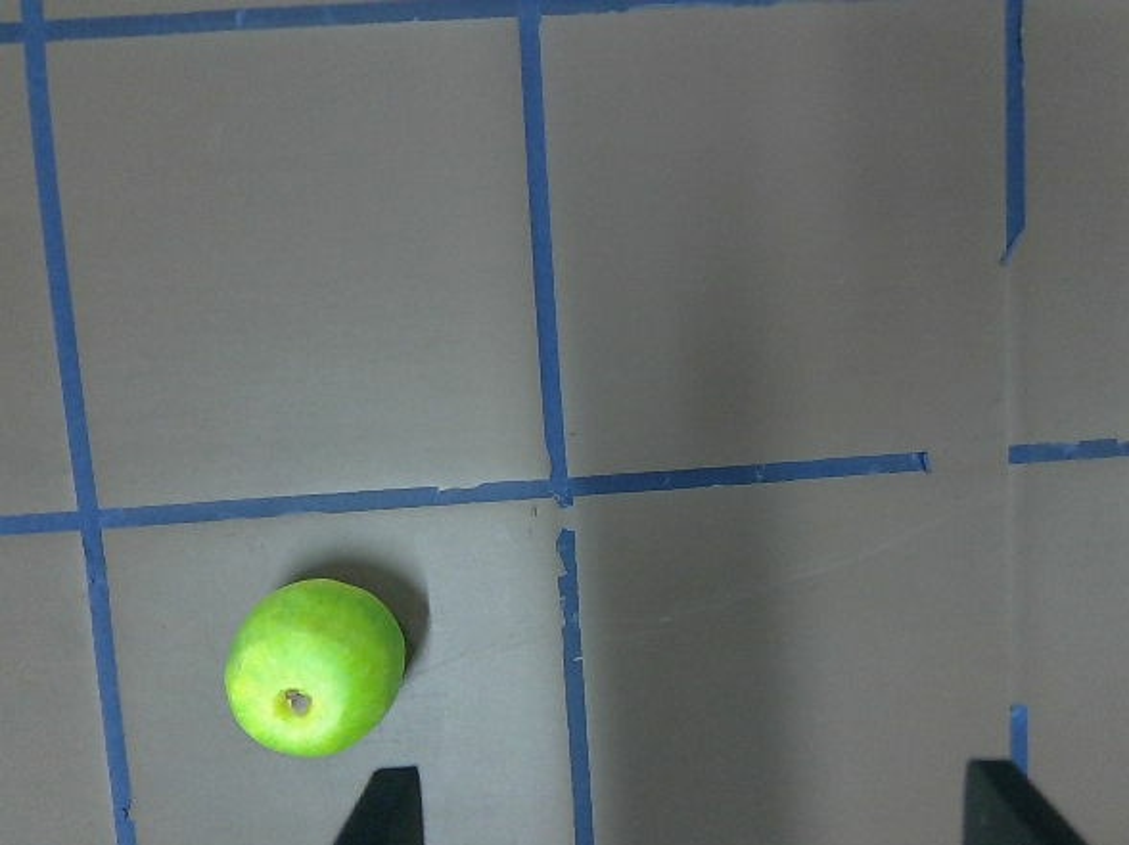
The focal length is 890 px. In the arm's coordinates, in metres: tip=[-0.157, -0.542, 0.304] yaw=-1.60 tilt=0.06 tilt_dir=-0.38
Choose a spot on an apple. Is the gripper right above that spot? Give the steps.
Apple: at (317, 652)
Where the gripper would land: (635, 538)
Error right in the picture ≈ -0.147 m
Error up in the picture ≈ -0.039 m
Picture right, in the arm's axes = (cos(yaw), sin(yaw)) = (cos(-1.60), sin(-1.60)) = (-0.029, -1.000)
Picture up, in the arm's axes = (-sin(yaw), cos(yaw)) = (1.000, -0.029)
Move = error right × picture right + error up × picture up = -0.147 × (-0.029, -1.000) + (-0.039) × (1.000, -0.029) = (-0.035, 0.148) m
New position = tip + move = (-0.157, -0.542) + (-0.035, 0.148) = (-0.192, -0.394) m
Length of the move = √((-0.035)² + 0.148²) = 0.152 m
Lined up (within 0.02 m)? 0.152 ≥ 0.02, so no
